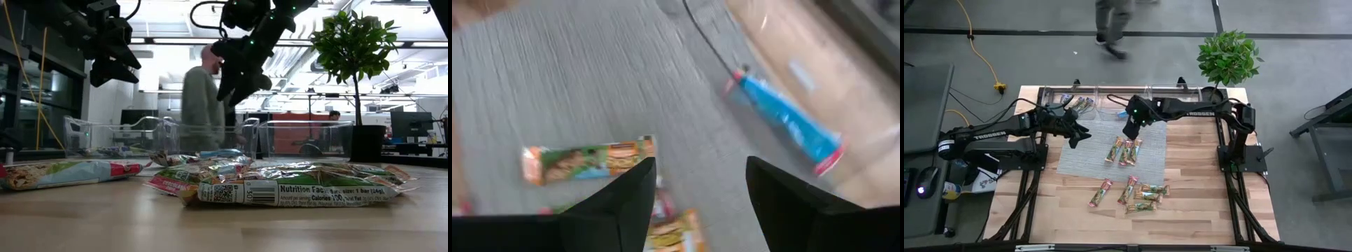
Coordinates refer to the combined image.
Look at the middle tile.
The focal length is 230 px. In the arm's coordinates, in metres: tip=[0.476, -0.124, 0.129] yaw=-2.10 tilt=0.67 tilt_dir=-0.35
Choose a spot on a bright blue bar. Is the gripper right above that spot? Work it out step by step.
Bright blue bar: at (788, 119)
Spot straight below the gripper: (708, 182)
Error right in the picture ≈ 0.083 m
Error up in the picture ≈ 0.060 m
Picture right, in the arm's axes = (cos(yaw), sin(yaw)) = (cos(-2.10), sin(-2.10)) = (-0.505, -0.863)
Picture up, in the arm's axes = (-sin(yaw), cos(yaw)) = (0.863, -0.505)
Move = error right * picture right + error up * picture up = 0.083 * (-0.505, -0.863) + 0.060 * (0.863, -0.505) = (0.010, -0.102) m
New position = tip + move = (0.476, -0.124) + (0.010, -0.102) = (0.486, -0.226) m
Length of the move = sqrt(0.010^2 + (-0.102)^2) = 0.102 m
Lined up (within 0.02 m)? 0.102 >= 0.02, so no
